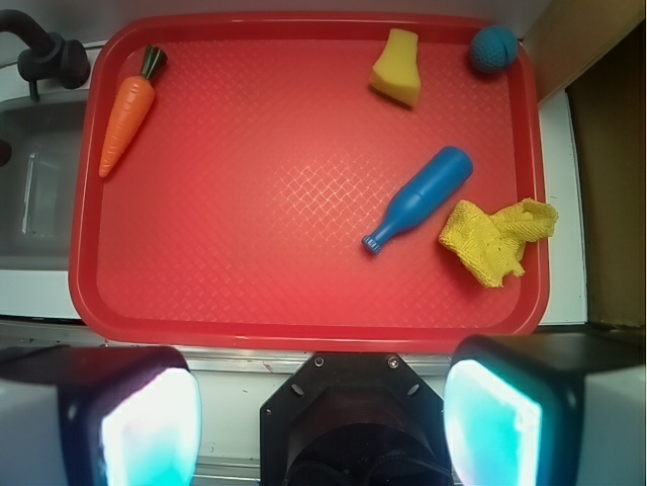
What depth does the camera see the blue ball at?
281 mm
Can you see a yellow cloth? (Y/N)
Y
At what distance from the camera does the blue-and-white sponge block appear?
I can't see the blue-and-white sponge block here.
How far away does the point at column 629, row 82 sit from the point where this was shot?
233 mm
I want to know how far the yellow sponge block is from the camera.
291 mm
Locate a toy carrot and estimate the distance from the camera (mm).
column 127, row 124, 313 mm
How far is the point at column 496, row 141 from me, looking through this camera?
306 mm
